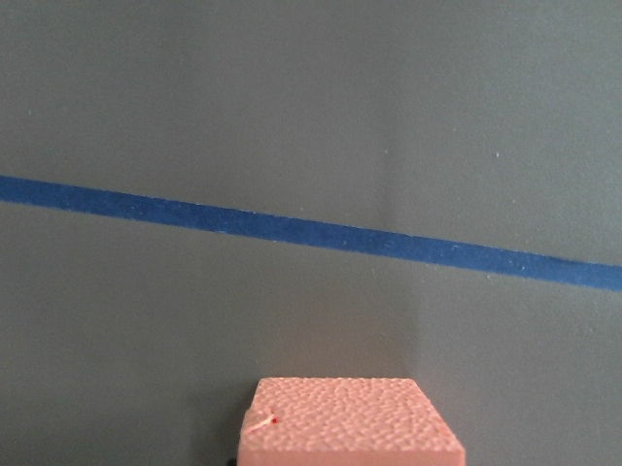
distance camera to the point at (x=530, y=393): 6.8 inches
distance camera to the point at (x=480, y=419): 6.8 inches
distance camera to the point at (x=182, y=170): 6.9 inches
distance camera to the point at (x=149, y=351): 6.8 inches
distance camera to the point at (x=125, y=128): 6.9 inches
